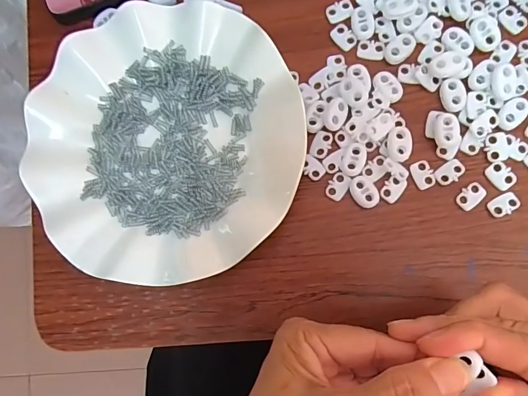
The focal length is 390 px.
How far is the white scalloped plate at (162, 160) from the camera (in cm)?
26.7
